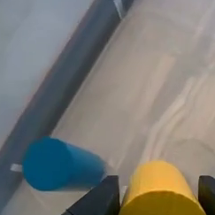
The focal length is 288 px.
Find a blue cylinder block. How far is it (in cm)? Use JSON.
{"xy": [58, 163], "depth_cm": 15.5}
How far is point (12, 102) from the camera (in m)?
0.213
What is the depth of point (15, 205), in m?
0.222
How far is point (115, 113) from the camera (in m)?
0.221
